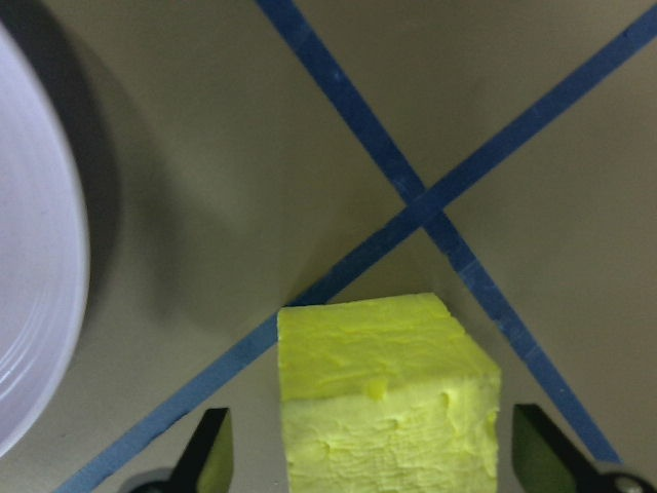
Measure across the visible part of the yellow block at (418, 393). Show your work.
Physical size ≈ 6.1 cm
Edge pixels: (280, 393), (500, 393)
Size in pixels = 500 − 280 = 220 px
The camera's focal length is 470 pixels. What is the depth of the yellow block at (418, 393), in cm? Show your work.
Distance from the camera = focal length × physical size / size in pixels = 470 × 6.1 / 220 = 13.0 cm
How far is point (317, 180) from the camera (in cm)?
17.2
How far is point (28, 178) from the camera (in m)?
0.149
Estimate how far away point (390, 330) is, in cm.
15.8
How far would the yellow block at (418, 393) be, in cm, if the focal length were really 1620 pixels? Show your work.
Distance from the camera = focal length × physical size / size in pixels = 1620 × 6.1 / 220 = 44.9 cm
